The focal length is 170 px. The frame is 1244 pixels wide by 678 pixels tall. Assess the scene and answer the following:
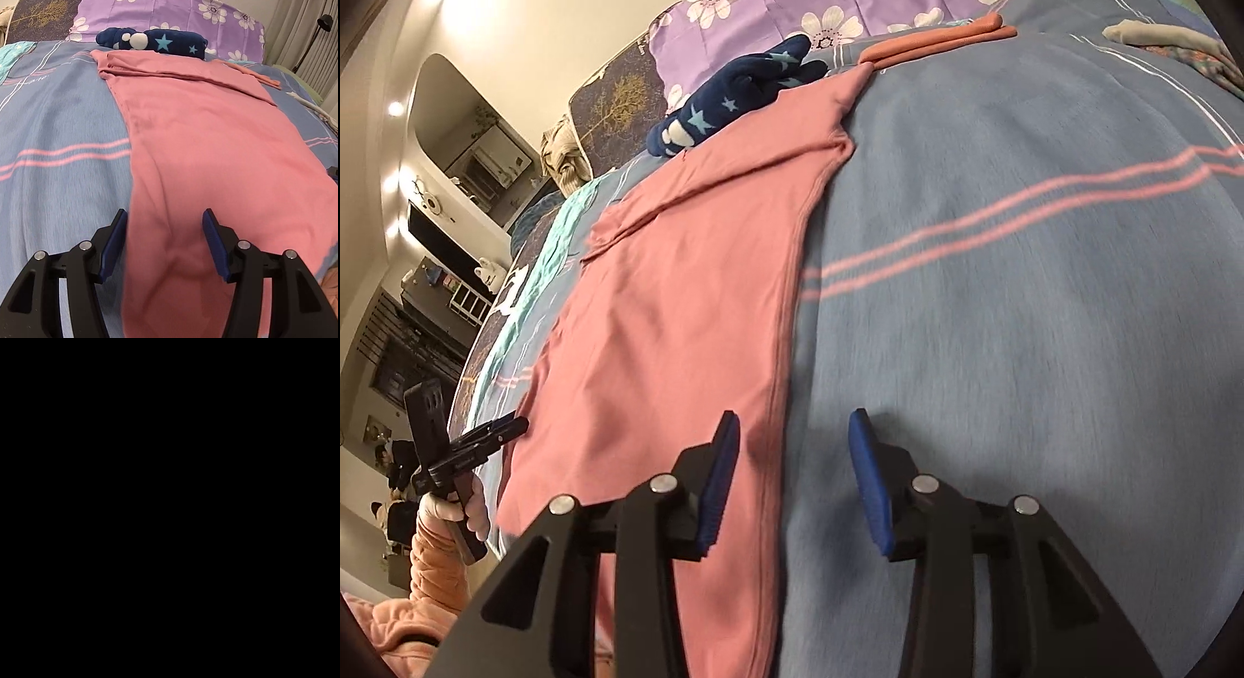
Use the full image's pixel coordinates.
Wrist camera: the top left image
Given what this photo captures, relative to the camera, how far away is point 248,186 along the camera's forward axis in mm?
148

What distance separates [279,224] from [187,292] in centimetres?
10.1

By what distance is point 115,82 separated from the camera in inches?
8.98

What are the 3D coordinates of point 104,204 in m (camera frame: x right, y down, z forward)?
(-0.048, 0.027, 0.117)

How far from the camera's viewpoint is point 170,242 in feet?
0.352

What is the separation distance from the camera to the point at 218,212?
129 mm

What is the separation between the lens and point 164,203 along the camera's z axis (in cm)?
12.3

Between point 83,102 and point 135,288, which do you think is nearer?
point 135,288

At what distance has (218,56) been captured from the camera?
0.954 m

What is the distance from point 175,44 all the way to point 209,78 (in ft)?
0.733

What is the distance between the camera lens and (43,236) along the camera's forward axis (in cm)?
8.9

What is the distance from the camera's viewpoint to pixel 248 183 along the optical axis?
0.151 metres

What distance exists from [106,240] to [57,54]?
620mm

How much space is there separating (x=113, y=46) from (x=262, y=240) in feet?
2.006

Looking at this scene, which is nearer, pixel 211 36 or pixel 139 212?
pixel 139 212

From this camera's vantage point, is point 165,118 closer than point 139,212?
No

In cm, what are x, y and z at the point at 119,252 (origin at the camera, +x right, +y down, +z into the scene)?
(-3.0, 5.0, 8.8)

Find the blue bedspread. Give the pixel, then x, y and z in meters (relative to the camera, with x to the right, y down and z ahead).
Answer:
[45,129], at (-0.140, -0.045, 0.150)

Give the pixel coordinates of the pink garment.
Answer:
(210, 157)
